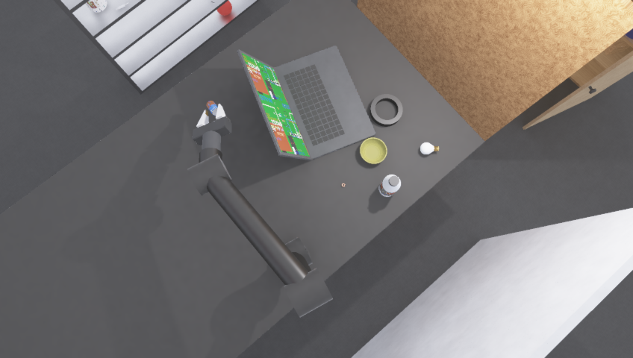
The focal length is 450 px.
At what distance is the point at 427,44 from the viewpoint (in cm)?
178.3

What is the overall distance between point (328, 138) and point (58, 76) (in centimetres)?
161.9

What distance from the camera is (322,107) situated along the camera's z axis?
1486 mm

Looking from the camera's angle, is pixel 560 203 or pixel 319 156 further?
pixel 560 203

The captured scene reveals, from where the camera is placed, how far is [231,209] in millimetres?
1151

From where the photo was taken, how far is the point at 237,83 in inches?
59.49

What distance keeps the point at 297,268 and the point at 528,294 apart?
0.599 meters

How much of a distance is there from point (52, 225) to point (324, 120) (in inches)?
35.94

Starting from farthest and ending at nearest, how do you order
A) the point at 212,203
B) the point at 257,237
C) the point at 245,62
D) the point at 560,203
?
the point at 560,203 > the point at 212,203 > the point at 245,62 > the point at 257,237

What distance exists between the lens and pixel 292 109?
58.39 inches

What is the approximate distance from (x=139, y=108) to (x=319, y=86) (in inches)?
45.96

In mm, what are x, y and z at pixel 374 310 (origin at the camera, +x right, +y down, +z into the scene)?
(265, 604, 2069)

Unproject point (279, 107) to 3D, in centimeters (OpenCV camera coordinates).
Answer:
(-11.5, -22.4, 140.0)

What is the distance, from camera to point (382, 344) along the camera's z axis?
1818mm

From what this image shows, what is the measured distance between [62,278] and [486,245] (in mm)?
1617

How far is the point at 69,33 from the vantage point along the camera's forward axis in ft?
7.657

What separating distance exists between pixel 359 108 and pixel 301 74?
8.79 inches

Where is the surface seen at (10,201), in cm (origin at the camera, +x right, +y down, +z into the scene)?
(-145.3, 10.8, 214.5)

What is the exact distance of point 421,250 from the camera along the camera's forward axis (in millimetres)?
2131

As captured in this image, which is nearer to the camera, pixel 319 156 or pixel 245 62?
pixel 245 62

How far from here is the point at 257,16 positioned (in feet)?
7.782

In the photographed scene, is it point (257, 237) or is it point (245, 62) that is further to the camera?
point (245, 62)

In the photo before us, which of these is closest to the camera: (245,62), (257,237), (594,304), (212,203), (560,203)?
(594,304)
